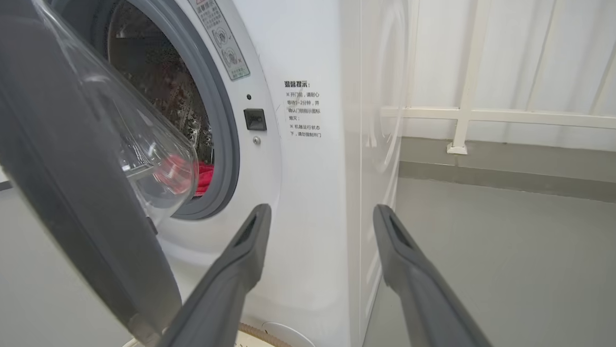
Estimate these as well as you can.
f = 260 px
Question: Work out how far point (112, 24) is from the camera's viewpoint. Give it in centimetres.
Answer: 36.7 cm.

Question: Work out how far the washing machine at (314, 191) is from the camera's viewpoint. Give it in centimetres.
Answer: 24.1 cm.

Question: Work out how far point (557, 106) is from the camera's viewpoint. Give it in centimetres.
Answer: 85.7 cm.

Question: Work out how far point (528, 207) is from the camera's viewpoint. Give it in centimetres.
Answer: 76.5 cm.

Question: Work out how far point (365, 151) is from the camera's viewpoint. Give it in centimetres.
Answer: 26.6 cm.

Question: Work out how far point (334, 76) is from the camera's viewpoint. Give it in centimetres.
Answer: 18.2 cm.

